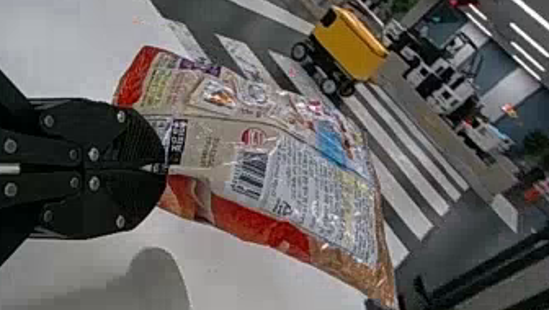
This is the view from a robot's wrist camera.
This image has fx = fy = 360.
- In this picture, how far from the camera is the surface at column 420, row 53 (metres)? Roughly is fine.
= 8.97
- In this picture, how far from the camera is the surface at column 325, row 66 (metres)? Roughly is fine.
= 3.81
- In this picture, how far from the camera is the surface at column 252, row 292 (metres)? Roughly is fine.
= 0.39
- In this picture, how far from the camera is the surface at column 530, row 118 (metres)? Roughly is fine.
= 11.61
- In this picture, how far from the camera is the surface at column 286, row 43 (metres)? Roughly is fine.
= 4.22
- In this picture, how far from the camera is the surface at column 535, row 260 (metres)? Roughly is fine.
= 1.66
